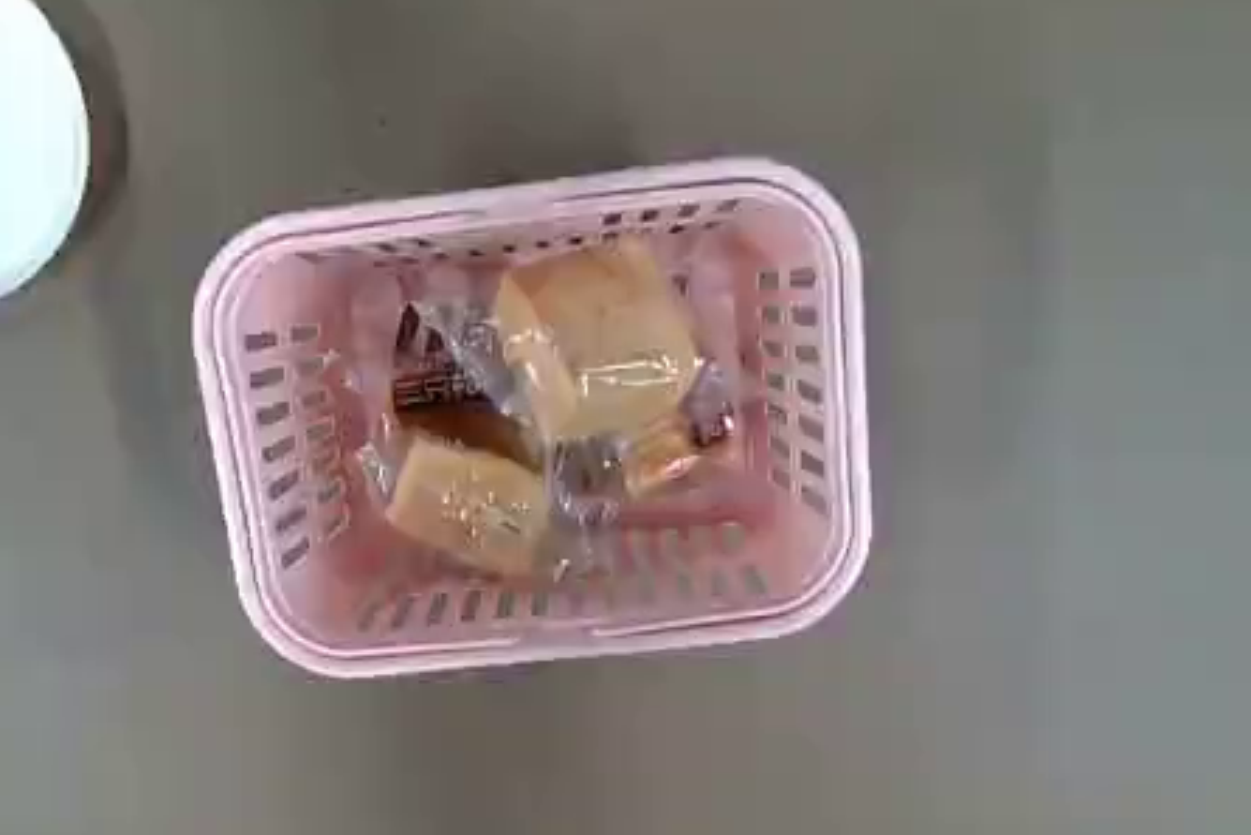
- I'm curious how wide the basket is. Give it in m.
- Approximately 0.275m.
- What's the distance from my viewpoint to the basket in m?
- The depth is 0.478m.
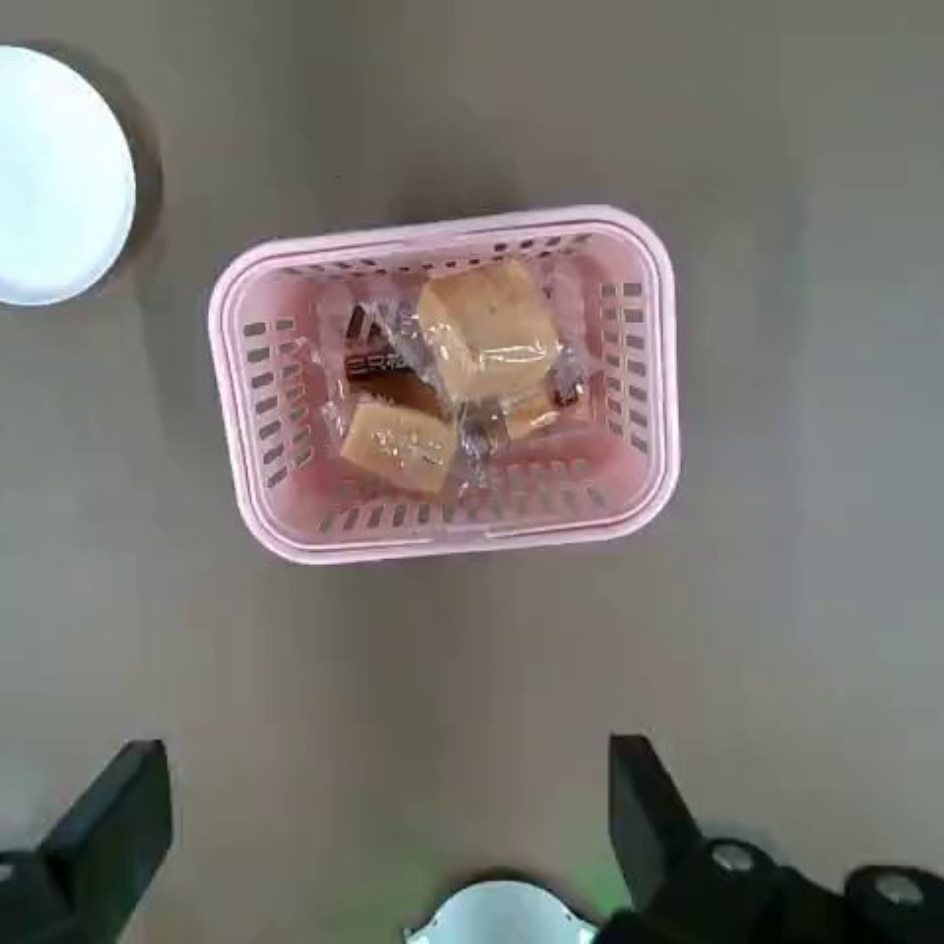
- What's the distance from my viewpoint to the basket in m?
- The depth is 0.511m.
